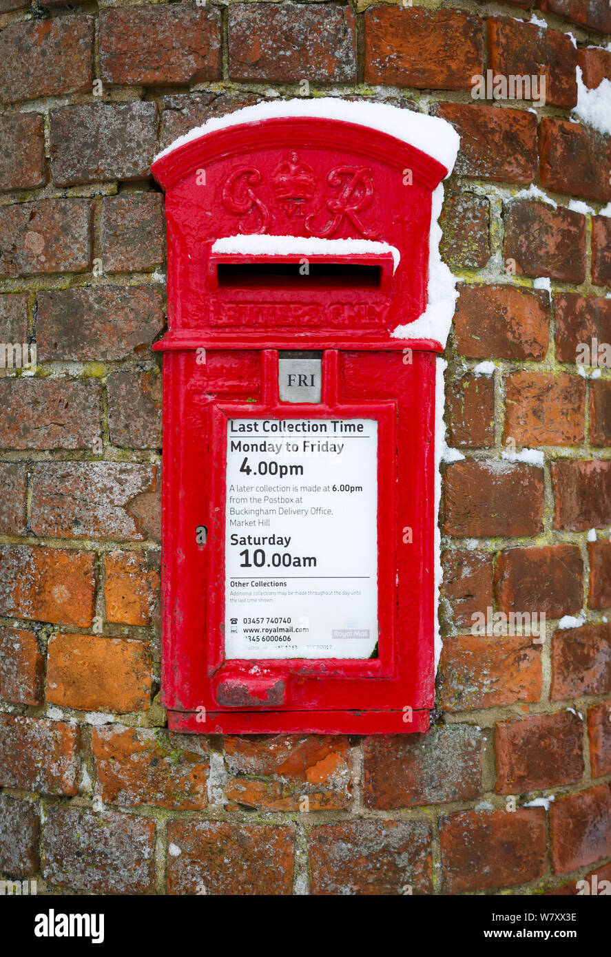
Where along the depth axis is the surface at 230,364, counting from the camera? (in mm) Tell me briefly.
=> About 824 millimeters from the camera.
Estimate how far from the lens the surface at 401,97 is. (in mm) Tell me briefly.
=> It's about 867 millimeters away.
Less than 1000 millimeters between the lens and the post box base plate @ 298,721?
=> yes
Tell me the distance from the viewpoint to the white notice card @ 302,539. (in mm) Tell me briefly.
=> Roughly 829 millimeters.
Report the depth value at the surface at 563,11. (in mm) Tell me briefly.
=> Roughly 917 millimeters.
